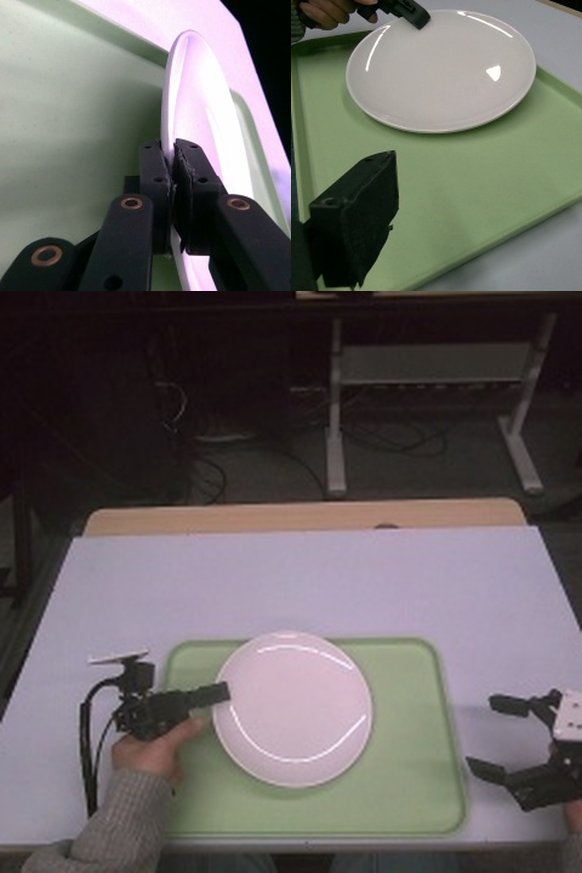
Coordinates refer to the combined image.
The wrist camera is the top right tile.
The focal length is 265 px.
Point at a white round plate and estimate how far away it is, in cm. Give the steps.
Position in the image: (441, 67)
Endpoints: (346, 71), (535, 71)
Size in the image = 535 - 346 = 189 px
Actual size ≈ 20.7 cm
Distance from the camera = focal length * actual size / size in the image = 265 * 20.7 / 189 = 29.0 cm
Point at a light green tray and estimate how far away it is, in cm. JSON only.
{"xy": [490, 176], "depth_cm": 20.9}
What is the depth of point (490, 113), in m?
0.257
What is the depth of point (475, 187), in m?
0.201
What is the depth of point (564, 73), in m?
0.341
